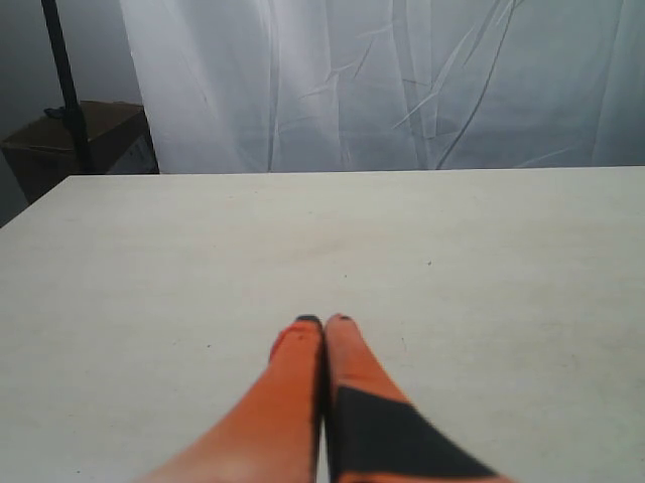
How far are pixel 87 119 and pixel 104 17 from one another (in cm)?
17.8

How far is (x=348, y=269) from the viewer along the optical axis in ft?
1.584

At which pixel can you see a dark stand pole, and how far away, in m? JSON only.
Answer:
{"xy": [63, 85], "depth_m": 0.731}

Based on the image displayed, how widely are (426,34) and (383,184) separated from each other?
0.256 metres

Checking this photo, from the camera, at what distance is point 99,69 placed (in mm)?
915

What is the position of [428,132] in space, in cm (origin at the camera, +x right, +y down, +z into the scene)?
(17.5, -14.3, 81.3)

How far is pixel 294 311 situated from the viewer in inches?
16.90

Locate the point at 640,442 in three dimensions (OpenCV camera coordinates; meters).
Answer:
(0.196, 0.137, 0.308)

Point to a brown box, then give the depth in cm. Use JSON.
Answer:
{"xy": [71, 136], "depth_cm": 77.9}

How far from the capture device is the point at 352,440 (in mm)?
69

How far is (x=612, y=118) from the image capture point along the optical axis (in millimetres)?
776

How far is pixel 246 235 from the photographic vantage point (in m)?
0.546

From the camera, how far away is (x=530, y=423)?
1.060 feet

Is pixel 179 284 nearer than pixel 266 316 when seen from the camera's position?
No

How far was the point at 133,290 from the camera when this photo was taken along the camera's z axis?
1.524ft

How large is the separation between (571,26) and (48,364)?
0.767 m

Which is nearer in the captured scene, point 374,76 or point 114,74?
point 374,76

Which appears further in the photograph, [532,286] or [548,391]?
[532,286]

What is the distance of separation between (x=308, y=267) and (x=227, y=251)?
0.305ft
